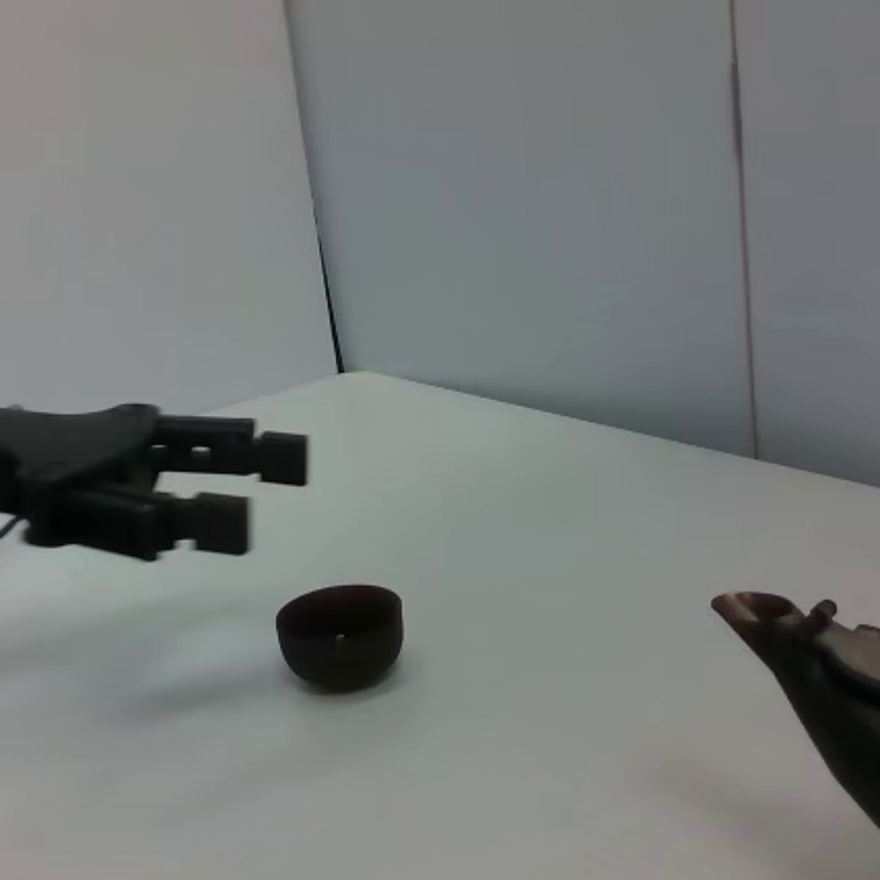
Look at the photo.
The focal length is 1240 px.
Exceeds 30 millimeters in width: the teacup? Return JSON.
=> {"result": true}
